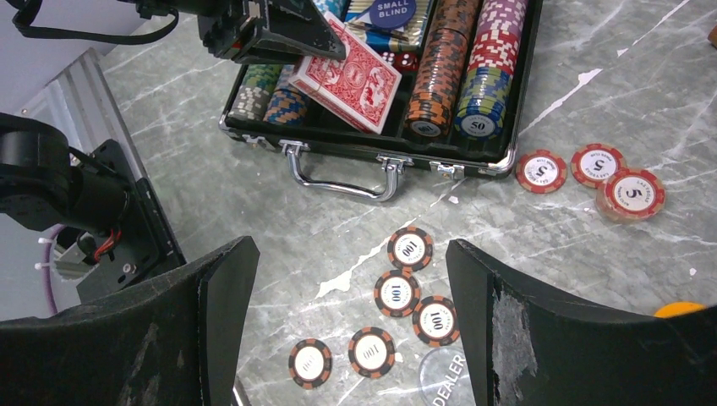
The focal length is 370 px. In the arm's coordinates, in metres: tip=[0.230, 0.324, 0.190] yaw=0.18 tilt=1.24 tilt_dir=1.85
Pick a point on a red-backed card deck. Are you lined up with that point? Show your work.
Red-backed card deck: pixel (352, 85)
Spot straight below the gripper: (417, 294)
Offset right in the picture ≈ -0.037 m
Offset up in the picture ≈ 0.166 m
Picture right, in the arm's axes = (cos(yaw), sin(yaw)) = (cos(0.18), sin(0.18)) = (0.984, 0.179)
Picture up, in the arm's axes = (-sin(yaw), cos(yaw)) = (-0.179, 0.984)
Move = offset right × picture right + offset up × picture up = -0.037 × (0.984, 0.179) + 0.166 × (-0.179, 0.984) = (-0.066, 0.157) m
Goal = tip + move = (0.230, 0.324) + (-0.066, 0.157) = (0.164, 0.481) m
Distance to move = √((-0.066)² + 0.157²) = 0.170 m
Lined up (within 0.02 m)? 0.170 ≥ 0.02, so no
